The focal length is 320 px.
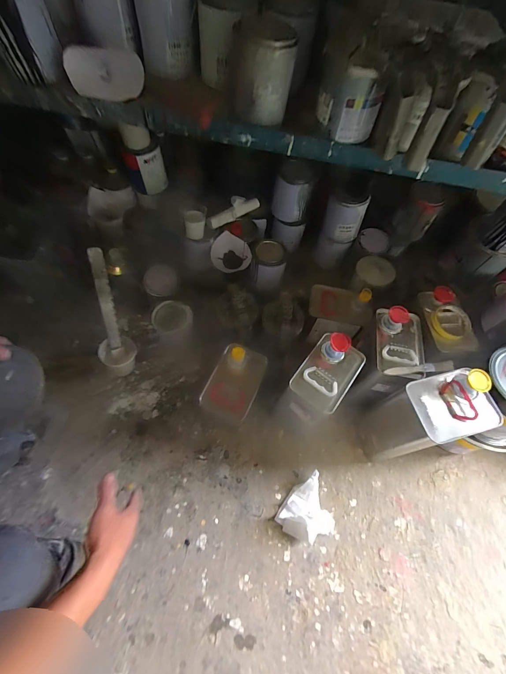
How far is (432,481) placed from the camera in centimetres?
82.4

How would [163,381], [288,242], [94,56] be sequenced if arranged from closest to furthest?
[94,56], [163,381], [288,242]

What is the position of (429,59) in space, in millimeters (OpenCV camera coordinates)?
(259, -408, 463)

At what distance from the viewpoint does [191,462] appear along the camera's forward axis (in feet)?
2.645

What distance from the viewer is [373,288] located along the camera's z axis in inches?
34.49

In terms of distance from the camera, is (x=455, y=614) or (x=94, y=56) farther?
(x=455, y=614)

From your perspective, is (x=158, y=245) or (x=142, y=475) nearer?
(x=142, y=475)

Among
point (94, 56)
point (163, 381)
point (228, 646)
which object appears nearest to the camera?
point (94, 56)

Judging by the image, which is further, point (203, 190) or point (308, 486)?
point (203, 190)

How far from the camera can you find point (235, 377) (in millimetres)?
767

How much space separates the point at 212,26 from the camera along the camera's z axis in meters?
0.545

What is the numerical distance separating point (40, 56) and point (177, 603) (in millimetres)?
1074

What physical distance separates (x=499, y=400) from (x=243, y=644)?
0.720 meters

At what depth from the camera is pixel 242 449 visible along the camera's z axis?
0.825 meters

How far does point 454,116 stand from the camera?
1.706 ft

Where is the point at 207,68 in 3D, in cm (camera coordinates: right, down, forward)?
(-8.9, -52.9, 62.1)

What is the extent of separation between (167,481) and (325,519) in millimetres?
396

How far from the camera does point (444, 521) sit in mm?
781

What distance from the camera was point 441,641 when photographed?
680 mm

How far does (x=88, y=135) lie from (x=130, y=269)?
41.7 centimetres

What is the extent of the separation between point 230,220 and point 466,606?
1121 millimetres

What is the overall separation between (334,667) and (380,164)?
3.243 feet

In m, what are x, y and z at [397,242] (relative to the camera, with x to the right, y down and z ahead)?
(0.449, -0.294, 0.981)
